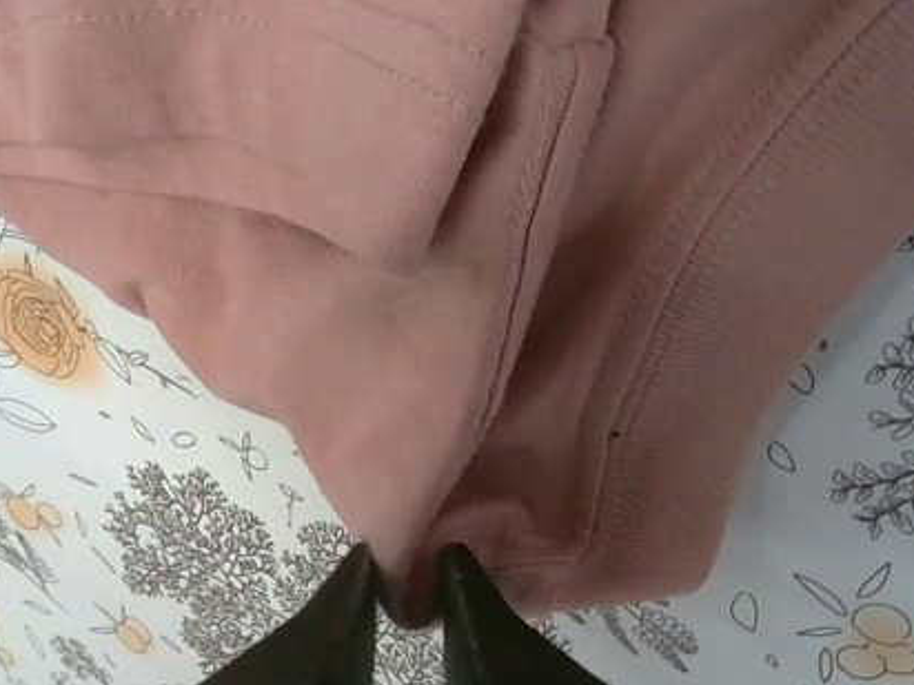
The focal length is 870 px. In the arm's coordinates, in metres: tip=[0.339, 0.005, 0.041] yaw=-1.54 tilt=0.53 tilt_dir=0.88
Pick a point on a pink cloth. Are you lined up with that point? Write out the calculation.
Pink cloth: pixel (500, 198)
Where the gripper would land: (407, 562)
Error right in the picture ≈ 0.012 m
Error up in the picture ≈ 0.063 m
Picture right, in the arm's axes = (cos(yaw), sin(yaw)) = (cos(-1.54), sin(-1.54)) = (0.031, -1.000)
Picture up, in the arm's axes = (-sin(yaw), cos(yaw)) = (1.000, 0.031)
Move = error right · picture right + error up · picture up = 0.012 · (0.031, -1.000) + 0.063 · (1.000, 0.031) = (0.063, -0.010) m
Goal = tip + move = (0.339, 0.005) + (0.063, -0.010) = (0.402, -0.005) m
Distance to move = √(0.063² + (-0.010)²) = 0.064 m
Lined up (within 0.02 m)? 0.064 ≥ 0.02, so no
